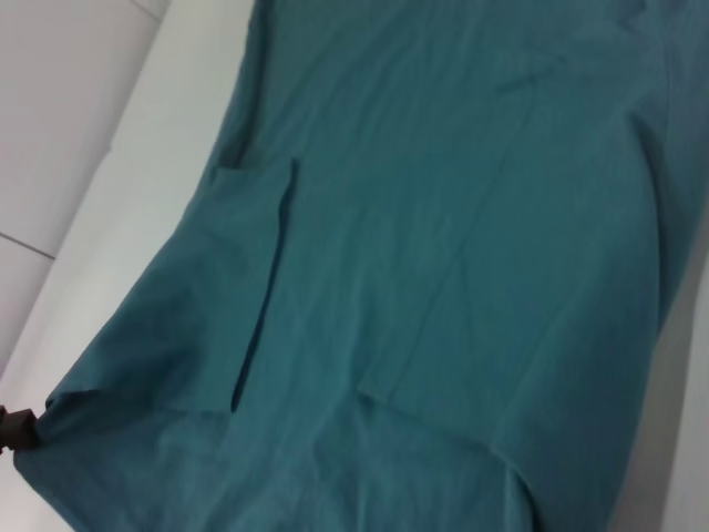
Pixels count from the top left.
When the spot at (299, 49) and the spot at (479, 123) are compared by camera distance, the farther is the spot at (299, 49).
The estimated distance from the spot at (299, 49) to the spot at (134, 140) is 13.5 inches.
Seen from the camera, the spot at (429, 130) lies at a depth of 15.6 inches.
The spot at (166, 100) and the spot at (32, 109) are 8.3 inches apart.
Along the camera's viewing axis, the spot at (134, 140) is 32.8 inches out.
